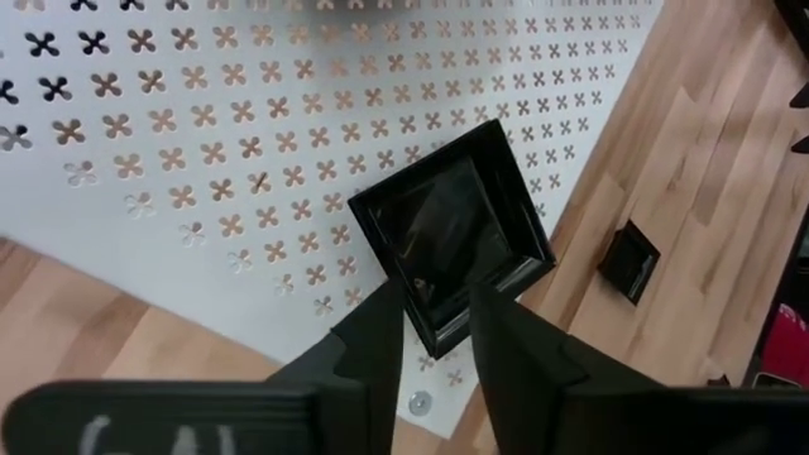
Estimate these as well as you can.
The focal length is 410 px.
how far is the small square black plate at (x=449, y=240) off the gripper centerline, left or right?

0.005 metres to the right

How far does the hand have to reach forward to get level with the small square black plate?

approx. 0.045 metres

